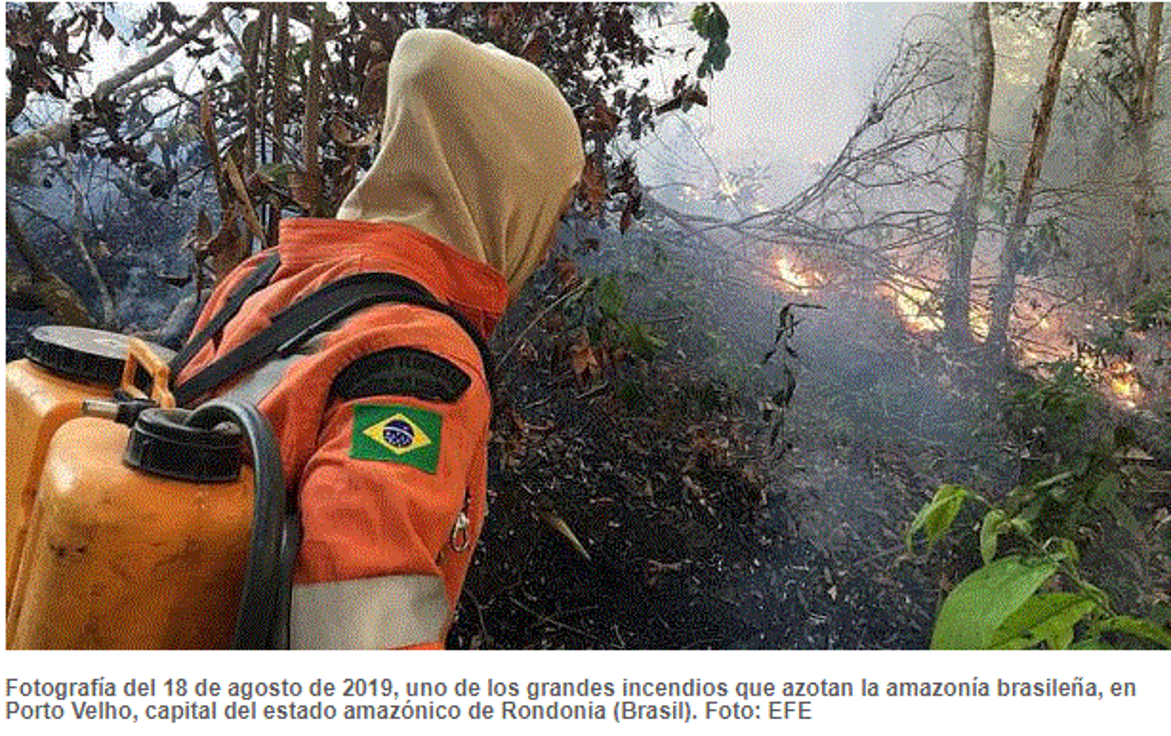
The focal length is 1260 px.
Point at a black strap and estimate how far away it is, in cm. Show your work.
Position in the image: (315, 323)
Endpoints: (174, 391), (456, 311)
Size in the image = √((456 − 174)² + (391 − 311)²) = 293 px
True size ≈ 34.6 cm
Depth = focal length × true size / size in the image = 1260 × 34.6 / 293 = 148.8 cm
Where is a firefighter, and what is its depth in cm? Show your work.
Position in the image: (407, 357)
Endpoints: (332, 643), (475, 48)
Size in the image = √((475 − 332)² + (643 − 48)²) = 612 px
True size ≈ 70.5 cm
Depth = focal length × true size / size in the image = 1260 × 70.5 / 612 = 145.1 cm
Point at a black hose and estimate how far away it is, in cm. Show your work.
Position in the image: (264, 531)
Endpoints: (246, 405), (275, 647)
Size in the image = √((275 − 246)² + (647 − 405)²) = 244 px
True size ≈ 24.3 cm
Depth = focal length × true size / size in the image = 1260 × 24.3 / 244 = 125.5 cm
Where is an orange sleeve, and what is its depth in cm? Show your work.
Position in the image: (388, 517)
Endpoints: (353, 645), (420, 399)
Size in the image = √((420 − 353)² + (645 − 399)²) = 255 px
True size ≈ 26.6 cm
Depth = focal length × true size / size in the image = 1260 × 26.6 / 255 = 131.4 cm
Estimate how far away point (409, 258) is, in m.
1.60
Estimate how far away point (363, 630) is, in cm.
127.9
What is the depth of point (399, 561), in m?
1.30
